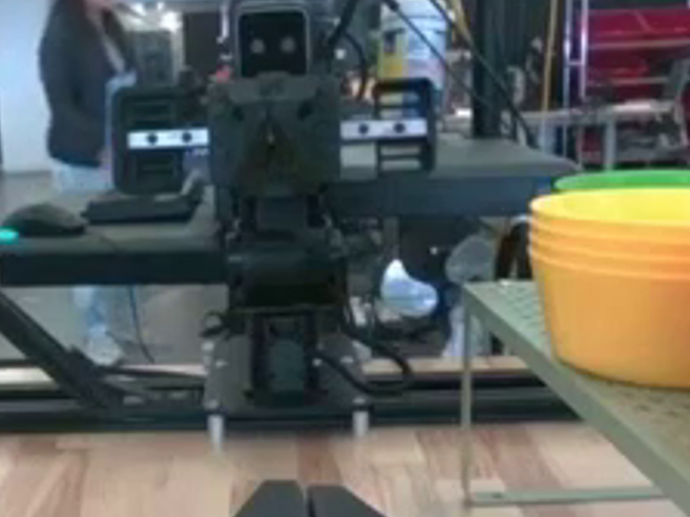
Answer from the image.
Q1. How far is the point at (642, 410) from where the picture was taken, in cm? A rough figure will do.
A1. ~38 centimetres

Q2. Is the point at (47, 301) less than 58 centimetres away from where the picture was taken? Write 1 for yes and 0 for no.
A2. 0

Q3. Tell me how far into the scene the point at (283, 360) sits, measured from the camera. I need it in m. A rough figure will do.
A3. ~0.76 metres

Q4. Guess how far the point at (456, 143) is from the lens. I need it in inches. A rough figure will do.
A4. ~63 inches

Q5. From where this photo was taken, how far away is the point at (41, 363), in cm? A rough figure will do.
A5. ~74 centimetres

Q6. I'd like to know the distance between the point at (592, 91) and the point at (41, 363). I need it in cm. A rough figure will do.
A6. ~357 centimetres

